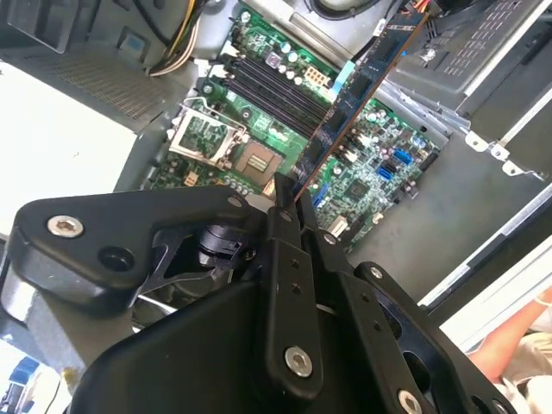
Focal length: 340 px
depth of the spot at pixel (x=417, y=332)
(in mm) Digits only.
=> 95
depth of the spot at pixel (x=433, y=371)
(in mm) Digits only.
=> 88
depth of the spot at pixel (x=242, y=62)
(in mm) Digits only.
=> 308
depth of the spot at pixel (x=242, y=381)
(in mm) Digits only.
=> 62
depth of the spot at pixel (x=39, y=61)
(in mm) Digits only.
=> 204
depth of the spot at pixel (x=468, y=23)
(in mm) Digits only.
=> 237
